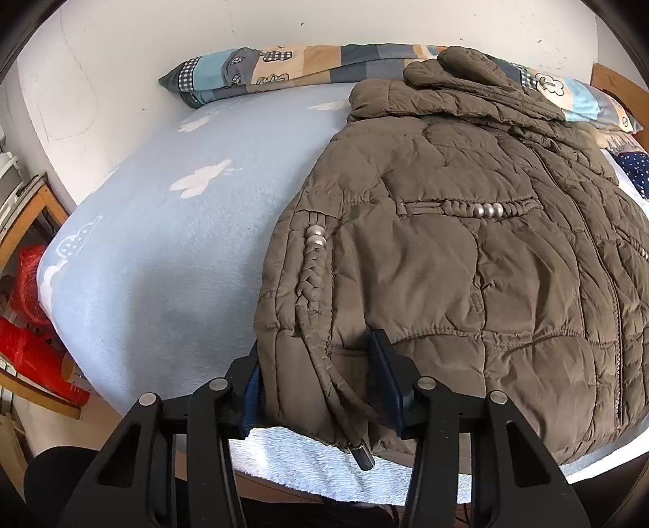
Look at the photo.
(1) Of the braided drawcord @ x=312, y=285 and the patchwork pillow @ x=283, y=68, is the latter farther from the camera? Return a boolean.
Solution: true
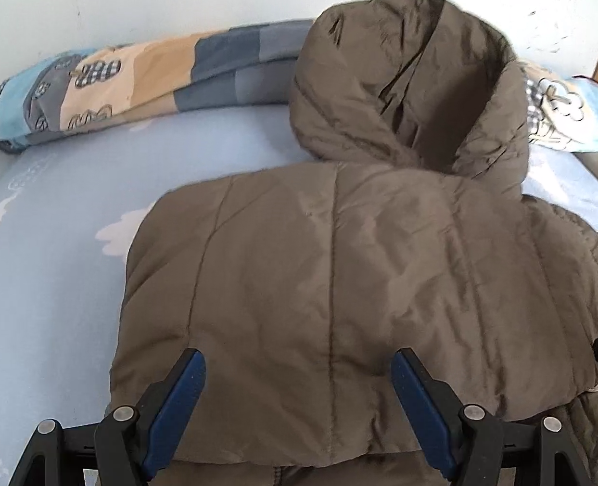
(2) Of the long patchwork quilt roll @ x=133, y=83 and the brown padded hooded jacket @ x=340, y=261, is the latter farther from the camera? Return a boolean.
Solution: false
